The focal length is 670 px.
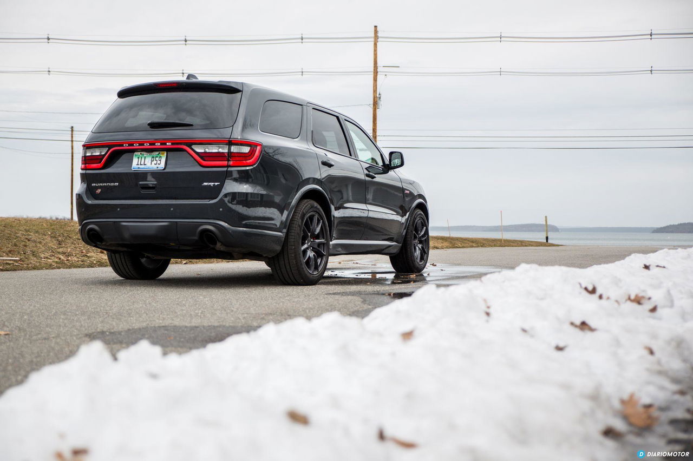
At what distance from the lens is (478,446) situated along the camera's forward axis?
6.12ft

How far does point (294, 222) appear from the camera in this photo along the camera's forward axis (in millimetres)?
6293

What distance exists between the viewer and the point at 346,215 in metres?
7.28

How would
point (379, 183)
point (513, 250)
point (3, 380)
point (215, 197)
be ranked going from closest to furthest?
point (3, 380) < point (215, 197) < point (379, 183) < point (513, 250)

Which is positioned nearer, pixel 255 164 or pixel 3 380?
pixel 3 380

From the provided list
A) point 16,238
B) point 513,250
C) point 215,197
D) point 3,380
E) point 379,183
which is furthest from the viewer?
point 513,250

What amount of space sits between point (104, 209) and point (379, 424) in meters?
4.87

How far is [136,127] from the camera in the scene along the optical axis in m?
6.12

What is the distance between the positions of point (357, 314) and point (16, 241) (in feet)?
32.4

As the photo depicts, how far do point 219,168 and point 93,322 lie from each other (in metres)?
2.00

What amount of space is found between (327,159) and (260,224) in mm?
1281

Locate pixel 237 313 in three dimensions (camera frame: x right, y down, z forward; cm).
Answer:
(-74, 56, 455)

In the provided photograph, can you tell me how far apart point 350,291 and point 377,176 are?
2.52m

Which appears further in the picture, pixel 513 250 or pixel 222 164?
pixel 513 250

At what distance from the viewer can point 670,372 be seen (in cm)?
271

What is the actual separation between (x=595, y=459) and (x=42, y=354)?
256 centimetres

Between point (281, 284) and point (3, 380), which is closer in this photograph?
point (3, 380)

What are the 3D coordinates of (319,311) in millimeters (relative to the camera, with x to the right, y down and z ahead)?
(-185, 562, 4621)

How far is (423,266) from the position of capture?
9219 mm

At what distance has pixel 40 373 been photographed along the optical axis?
215 cm

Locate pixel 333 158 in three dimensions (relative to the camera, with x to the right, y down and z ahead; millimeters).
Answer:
(-134, -756, 7066)

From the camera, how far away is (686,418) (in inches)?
91.2

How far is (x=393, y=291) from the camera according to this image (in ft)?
19.5
